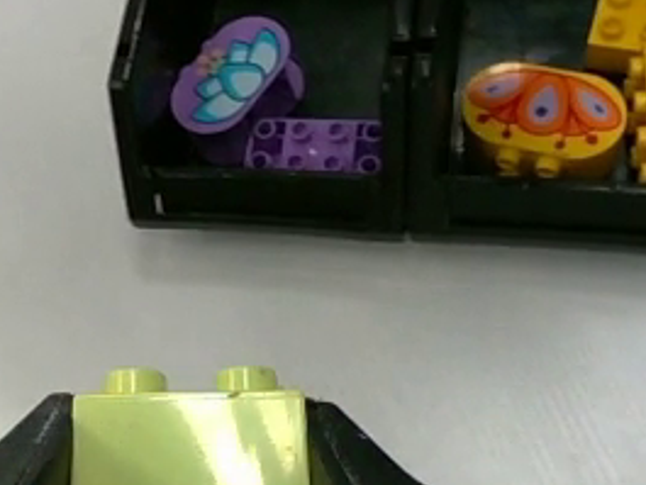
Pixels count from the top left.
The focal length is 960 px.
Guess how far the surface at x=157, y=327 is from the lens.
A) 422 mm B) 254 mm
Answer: A) 422 mm
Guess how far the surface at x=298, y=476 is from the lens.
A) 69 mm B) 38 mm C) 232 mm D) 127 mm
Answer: D) 127 mm
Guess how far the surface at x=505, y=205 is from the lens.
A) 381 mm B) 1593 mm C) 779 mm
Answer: A) 381 mm
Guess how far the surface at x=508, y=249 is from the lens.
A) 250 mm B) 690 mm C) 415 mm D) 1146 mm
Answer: C) 415 mm
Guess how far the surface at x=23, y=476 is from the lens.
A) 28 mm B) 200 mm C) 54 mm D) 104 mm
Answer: D) 104 mm
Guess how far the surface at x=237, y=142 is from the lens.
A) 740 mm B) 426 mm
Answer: B) 426 mm
